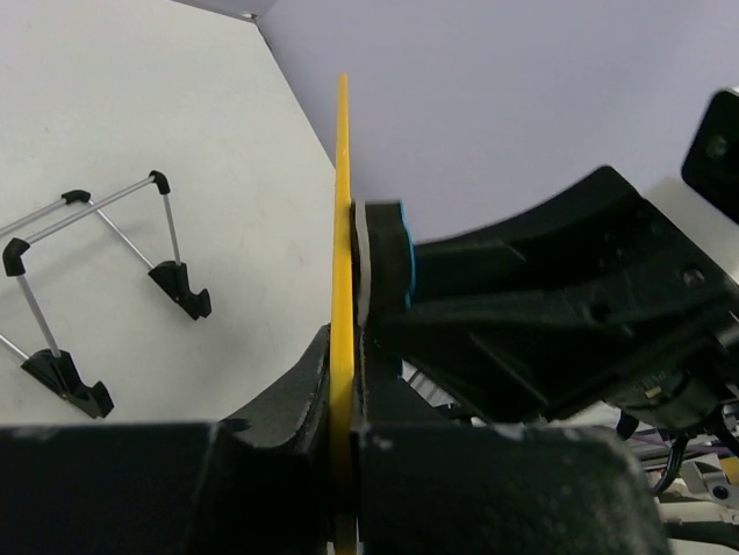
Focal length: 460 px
[request] Can you tell how far the point at 644,156 is from the camera?
[reply] About 27.0 inches.
[request] Can you tell how far the point at 192,511 is from the camera?
[reply] About 1.2 inches.
[request] Can you tell how far the point at 619,312 is from the camera?
[reply] About 6.2 inches.
[request] Can you tell how far the point at 178,342 is from the camera?
[reply] About 18.5 inches.
[request] Can you tell how far the point at 36,379 is from the camera?
[reply] About 14.2 inches.
[request] Can you tell how far the point at 114,365 is from the camera?
[reply] About 16.2 inches.
